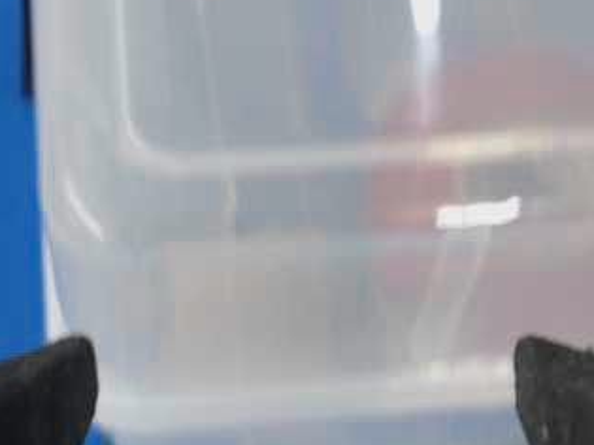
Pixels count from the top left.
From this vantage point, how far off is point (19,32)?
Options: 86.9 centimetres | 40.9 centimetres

40.9 centimetres

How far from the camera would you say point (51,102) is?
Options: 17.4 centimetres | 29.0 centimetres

29.0 centimetres

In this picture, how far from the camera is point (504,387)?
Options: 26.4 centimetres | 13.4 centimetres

26.4 centimetres

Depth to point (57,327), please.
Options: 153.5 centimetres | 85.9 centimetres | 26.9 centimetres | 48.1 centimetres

26.9 centimetres

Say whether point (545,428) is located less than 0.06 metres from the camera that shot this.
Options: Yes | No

No

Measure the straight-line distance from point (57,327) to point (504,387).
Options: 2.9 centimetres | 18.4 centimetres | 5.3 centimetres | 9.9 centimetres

9.9 centimetres

